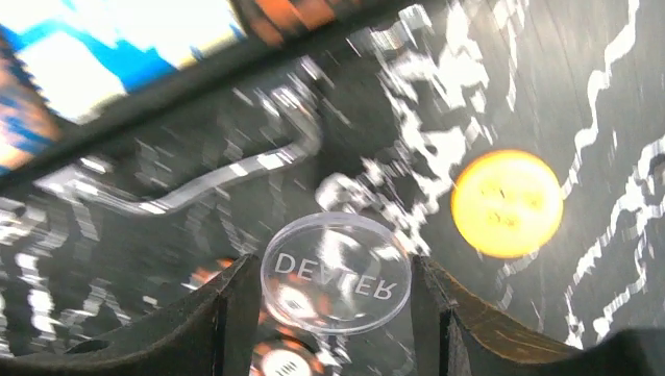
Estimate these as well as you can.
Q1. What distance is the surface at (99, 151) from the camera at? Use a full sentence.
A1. From the lens, the surface at (99, 151) is about 7.8 in away.

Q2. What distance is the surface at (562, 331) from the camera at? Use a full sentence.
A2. From the lens, the surface at (562, 331) is about 8.7 in away.

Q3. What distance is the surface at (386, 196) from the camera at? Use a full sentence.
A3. From the lens, the surface at (386, 196) is about 8.5 in away.

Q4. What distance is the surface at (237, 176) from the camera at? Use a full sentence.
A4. From the lens, the surface at (237, 176) is about 8.6 in away.

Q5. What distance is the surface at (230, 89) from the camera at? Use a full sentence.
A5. From the lens, the surface at (230, 89) is about 6.9 in away.

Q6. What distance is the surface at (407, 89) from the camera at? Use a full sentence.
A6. From the lens, the surface at (407, 89) is about 7.8 in away.

